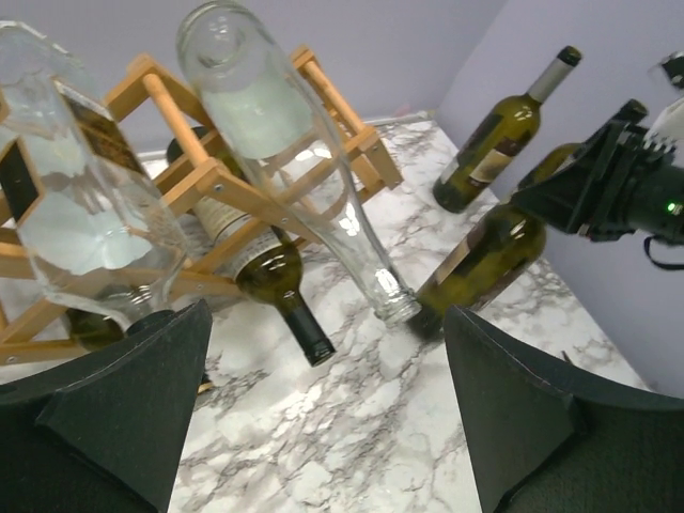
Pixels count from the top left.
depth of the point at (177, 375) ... 11.9 centimeters
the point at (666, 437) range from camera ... 4.9 centimeters
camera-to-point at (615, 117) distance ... 52.1 centimeters
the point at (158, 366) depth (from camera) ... 10.7 centimeters
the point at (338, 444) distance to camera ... 45.5 centimeters
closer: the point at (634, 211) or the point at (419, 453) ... the point at (634, 211)
